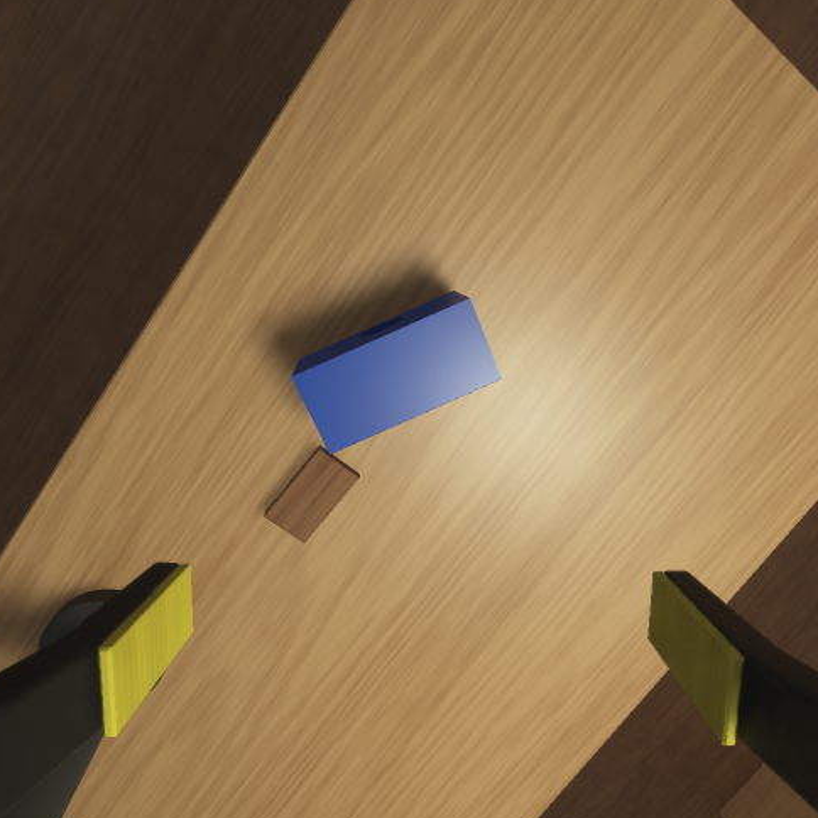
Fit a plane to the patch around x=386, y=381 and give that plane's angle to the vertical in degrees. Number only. 90
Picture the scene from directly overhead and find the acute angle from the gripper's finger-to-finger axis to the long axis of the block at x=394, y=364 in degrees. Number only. 24
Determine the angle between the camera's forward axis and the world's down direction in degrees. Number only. 16
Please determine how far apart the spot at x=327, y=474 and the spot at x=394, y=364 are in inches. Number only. 4.5
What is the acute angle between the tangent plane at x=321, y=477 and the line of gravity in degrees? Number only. 90
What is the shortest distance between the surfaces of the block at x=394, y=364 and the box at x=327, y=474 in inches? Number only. 0.7
